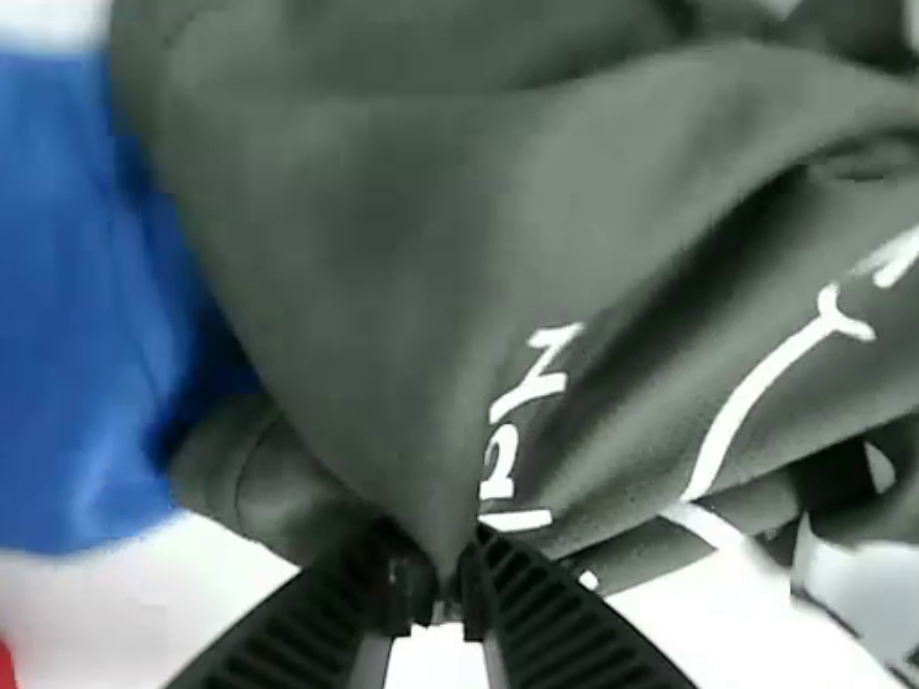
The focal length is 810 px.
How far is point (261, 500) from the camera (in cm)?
13.4
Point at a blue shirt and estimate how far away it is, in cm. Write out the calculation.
Position in the image: (18, 296)
Edges: (82, 54), (82, 550)
Size in pixels = 550 - 54 = 496 px
Actual size ≈ 8.1 cm
Depth = focal length * actual size / size in pixels = 810 * 8.1 / 496 = 13.2 cm
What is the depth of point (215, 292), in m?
0.129
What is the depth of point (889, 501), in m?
0.181
